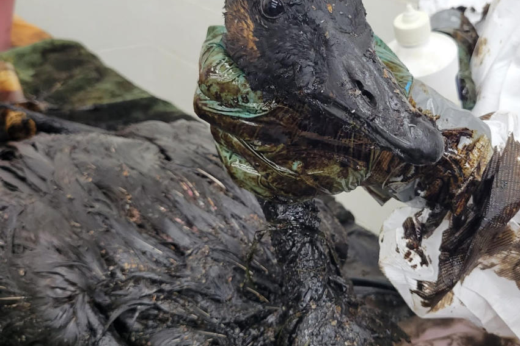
The white pump bottle appears at a camera distance of 99 cm.
